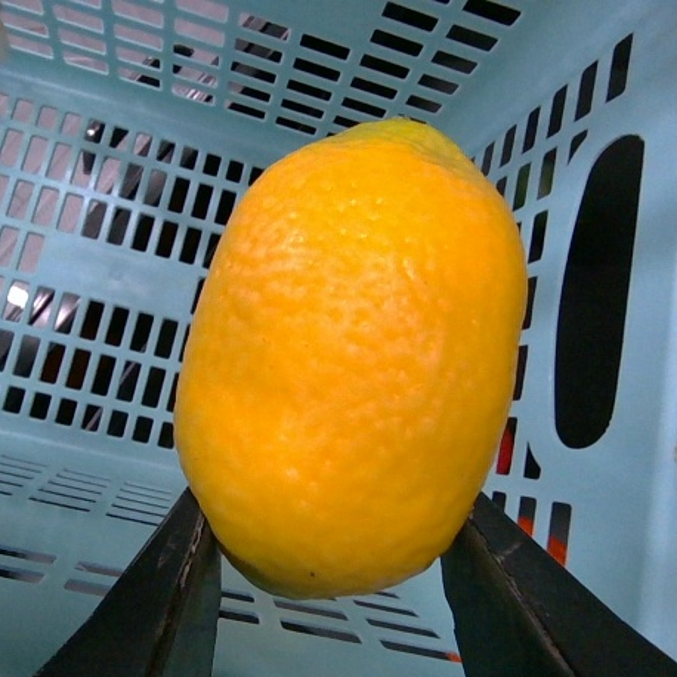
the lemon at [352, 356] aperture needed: 2in
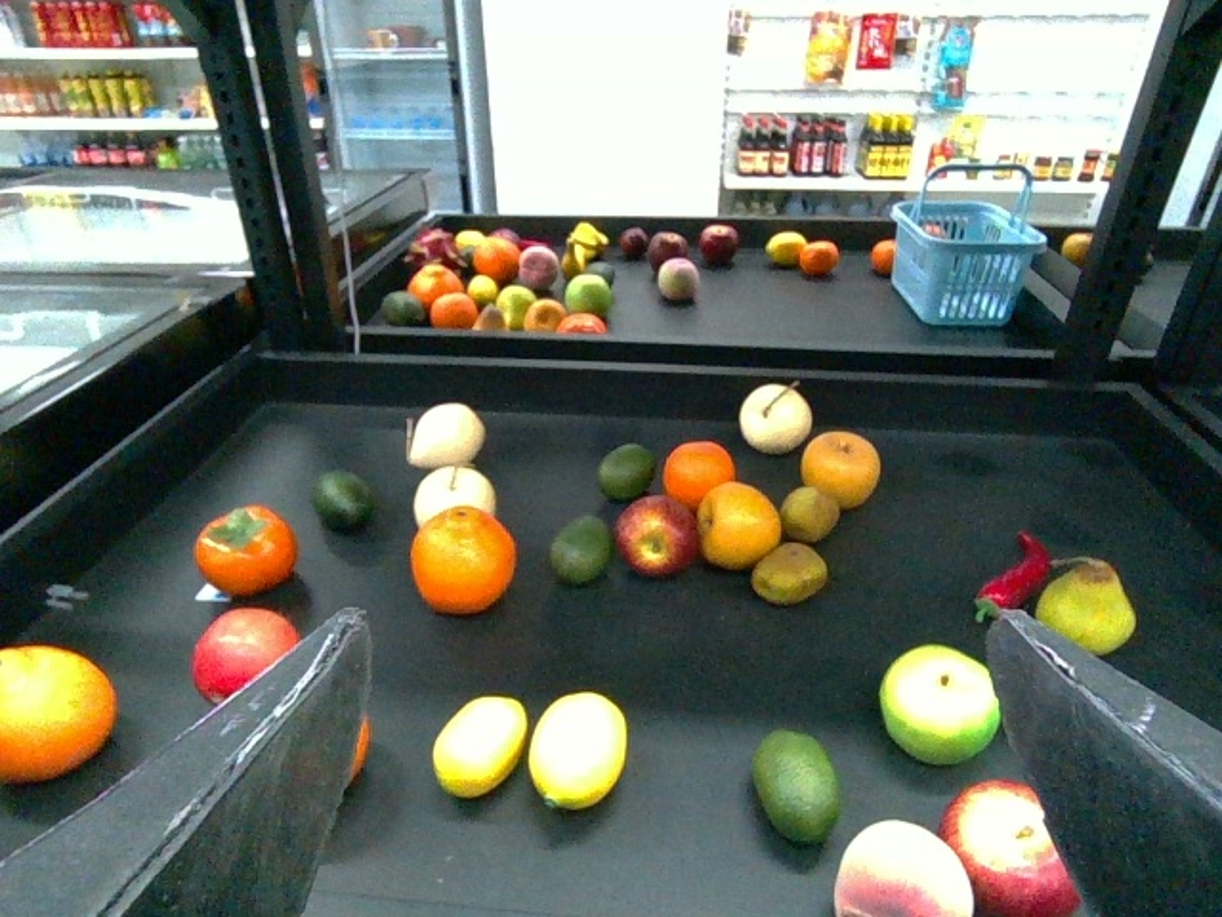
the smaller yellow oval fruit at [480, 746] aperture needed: 2in
